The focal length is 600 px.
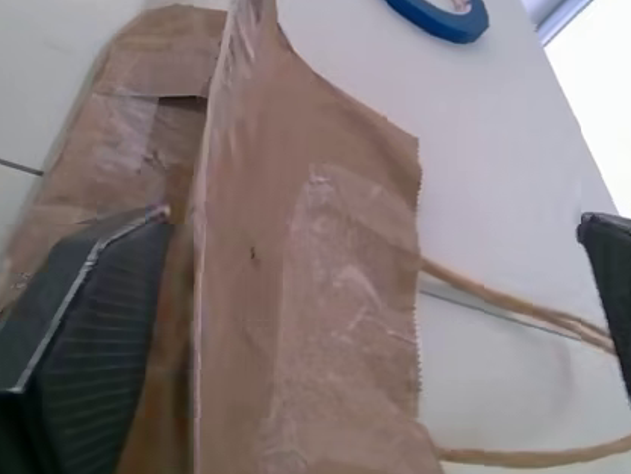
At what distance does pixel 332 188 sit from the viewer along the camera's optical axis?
219 mm

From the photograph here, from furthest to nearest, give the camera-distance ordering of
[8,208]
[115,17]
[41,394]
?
1. [115,17]
2. [8,208]
3. [41,394]

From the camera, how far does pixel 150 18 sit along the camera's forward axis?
9.04 inches

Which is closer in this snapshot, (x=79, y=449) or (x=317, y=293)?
(x=79, y=449)

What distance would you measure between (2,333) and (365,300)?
14.9cm

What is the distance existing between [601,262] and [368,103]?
0.21m

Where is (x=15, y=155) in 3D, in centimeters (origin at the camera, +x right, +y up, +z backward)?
(-8.9, 2.4, -17.2)

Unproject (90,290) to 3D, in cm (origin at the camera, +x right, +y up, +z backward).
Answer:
(-2.6, -0.6, -6.8)

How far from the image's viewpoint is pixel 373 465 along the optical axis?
16.3 cm

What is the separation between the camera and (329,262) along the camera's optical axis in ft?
0.65

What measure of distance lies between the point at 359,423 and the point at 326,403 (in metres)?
0.01

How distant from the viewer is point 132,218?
87mm

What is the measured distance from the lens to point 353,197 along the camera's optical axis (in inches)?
8.77

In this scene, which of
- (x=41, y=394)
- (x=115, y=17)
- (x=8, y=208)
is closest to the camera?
(x=41, y=394)

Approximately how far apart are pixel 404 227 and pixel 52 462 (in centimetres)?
17.9

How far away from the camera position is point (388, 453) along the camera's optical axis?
0.555 feet

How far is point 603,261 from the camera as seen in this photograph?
98 millimetres

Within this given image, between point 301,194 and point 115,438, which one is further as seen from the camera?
point 301,194

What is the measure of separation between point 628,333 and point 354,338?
0.347 ft

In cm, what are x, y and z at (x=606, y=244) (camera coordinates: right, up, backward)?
(4.6, -0.1, -9.6)

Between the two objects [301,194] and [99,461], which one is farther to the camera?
[301,194]

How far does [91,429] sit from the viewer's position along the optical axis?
0.223 ft
